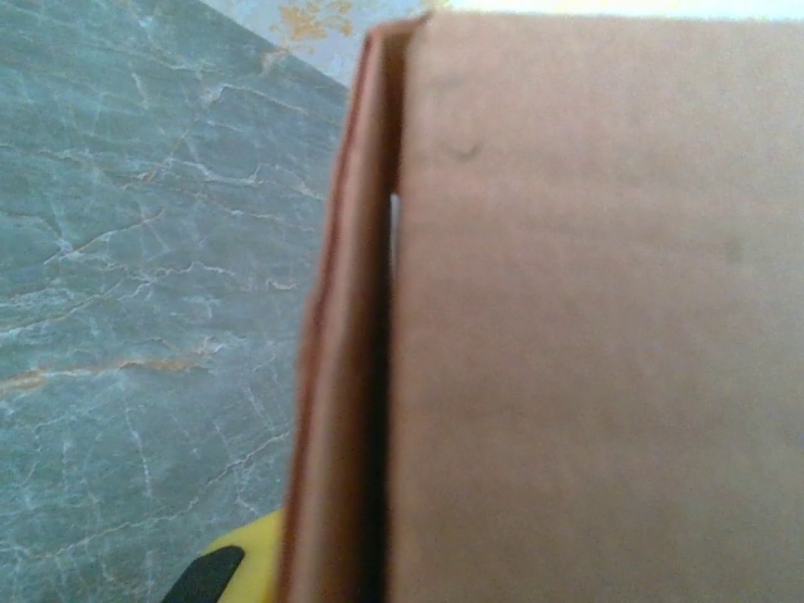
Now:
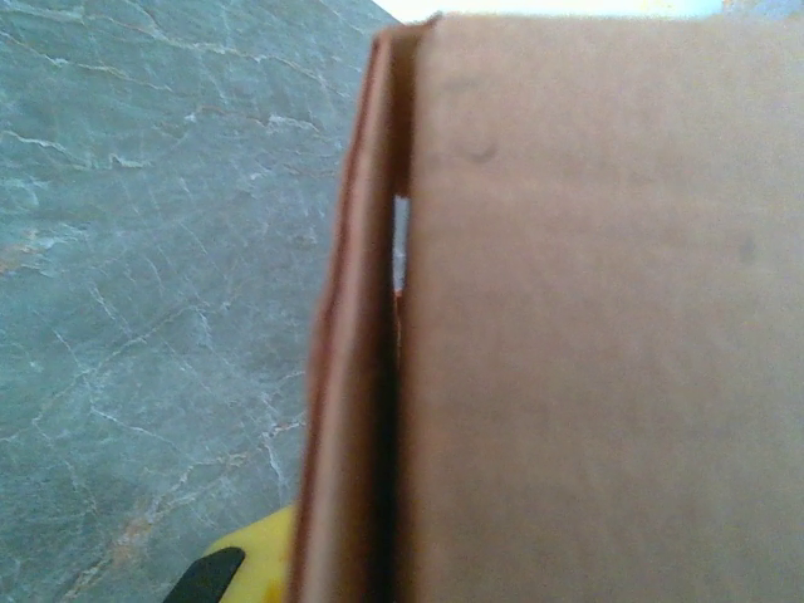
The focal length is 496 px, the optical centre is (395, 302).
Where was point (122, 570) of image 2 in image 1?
out of view
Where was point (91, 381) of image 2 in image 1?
[239, 472]
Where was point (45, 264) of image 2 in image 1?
[212, 365]
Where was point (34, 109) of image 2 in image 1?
[216, 246]
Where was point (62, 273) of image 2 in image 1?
[224, 373]
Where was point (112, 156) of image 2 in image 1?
[268, 280]
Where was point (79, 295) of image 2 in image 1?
[235, 393]
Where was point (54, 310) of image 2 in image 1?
[215, 405]
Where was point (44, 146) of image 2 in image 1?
[220, 272]
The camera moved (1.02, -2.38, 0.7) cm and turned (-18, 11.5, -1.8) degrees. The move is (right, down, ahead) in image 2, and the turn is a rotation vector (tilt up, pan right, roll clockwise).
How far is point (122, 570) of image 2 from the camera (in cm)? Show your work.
In image 1: out of view, so can't triangulate
Depth ≈ 16.1 cm
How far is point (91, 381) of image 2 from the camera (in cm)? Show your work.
In image 1: (239, 472)
Lens distortion: small
With the camera's turn undone = (239, 472) rotated by (18, -11.5, 1.8) degrees = (129, 310)
Shift in y = 310 - 381 = -71 px
Pixels from centre = 310 - 302 = 8 px
Depth = (focal length · move down - pixels from centre · move ahead) / shift = (496 · (-2.38) - 8 · 0.7) / (-71) = (-1180.48 - 5.6) / (-71) = -1186.08 / (-71) = 16.7 cm
